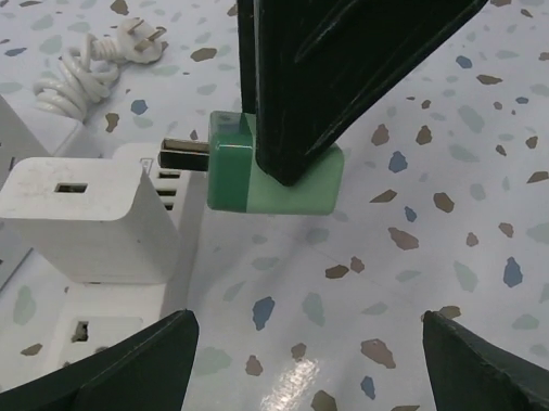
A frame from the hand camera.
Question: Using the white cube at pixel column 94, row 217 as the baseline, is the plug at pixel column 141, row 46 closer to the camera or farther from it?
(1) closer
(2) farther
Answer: 2

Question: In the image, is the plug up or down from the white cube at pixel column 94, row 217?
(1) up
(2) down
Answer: 1

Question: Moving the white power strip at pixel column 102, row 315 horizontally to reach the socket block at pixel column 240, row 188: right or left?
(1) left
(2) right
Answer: 2

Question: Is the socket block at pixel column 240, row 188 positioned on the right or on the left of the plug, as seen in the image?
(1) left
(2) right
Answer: 2

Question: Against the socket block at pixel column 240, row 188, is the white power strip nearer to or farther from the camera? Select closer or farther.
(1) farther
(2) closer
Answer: 1

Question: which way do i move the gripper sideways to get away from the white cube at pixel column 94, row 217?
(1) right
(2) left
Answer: 1

